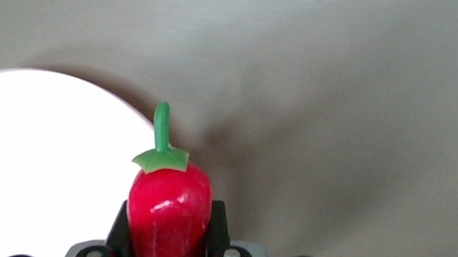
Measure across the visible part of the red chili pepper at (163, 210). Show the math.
Actual size ≈ 2.8 cm
Endpoints: (127, 206), (209, 216)
Apparent size = √((209 − 127)² + (216 − 206)²) = 83 px
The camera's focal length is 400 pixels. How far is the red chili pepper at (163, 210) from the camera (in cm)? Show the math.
Depth = focal length × actual size / apparent size = 400 × 2.8 / 83 = 13.5 cm
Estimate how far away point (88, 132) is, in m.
0.25
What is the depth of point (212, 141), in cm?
24.7
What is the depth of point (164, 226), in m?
0.13
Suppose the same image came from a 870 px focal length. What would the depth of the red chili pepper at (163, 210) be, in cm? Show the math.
Depth = focal length × actual size / apparent size = 870 × 2.8 / 83 = 29.3 cm
